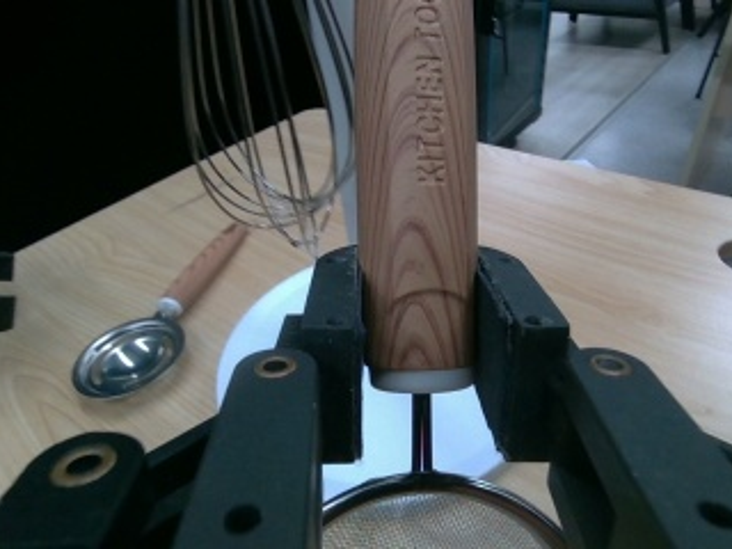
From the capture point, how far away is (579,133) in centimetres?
203.3

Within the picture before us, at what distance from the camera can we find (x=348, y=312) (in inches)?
3.17

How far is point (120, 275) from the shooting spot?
1.421 feet

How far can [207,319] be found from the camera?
374mm

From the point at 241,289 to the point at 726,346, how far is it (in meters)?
0.338

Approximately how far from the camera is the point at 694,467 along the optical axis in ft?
0.172

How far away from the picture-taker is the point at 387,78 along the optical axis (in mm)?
92

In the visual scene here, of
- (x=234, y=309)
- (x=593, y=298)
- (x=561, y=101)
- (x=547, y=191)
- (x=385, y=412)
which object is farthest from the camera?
(x=561, y=101)

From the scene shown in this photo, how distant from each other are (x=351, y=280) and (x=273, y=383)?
0.029 m

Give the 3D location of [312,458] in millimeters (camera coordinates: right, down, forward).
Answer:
(-6, 21, 56)

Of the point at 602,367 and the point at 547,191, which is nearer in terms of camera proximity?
the point at 602,367

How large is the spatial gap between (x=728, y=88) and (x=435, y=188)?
154.3 centimetres

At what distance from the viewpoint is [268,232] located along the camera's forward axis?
460 millimetres

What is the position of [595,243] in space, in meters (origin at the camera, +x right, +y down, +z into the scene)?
(0.184, -0.025, 0.390)

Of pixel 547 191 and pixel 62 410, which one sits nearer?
pixel 62 410

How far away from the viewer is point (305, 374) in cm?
7.1

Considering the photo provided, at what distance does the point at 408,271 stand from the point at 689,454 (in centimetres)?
5.2
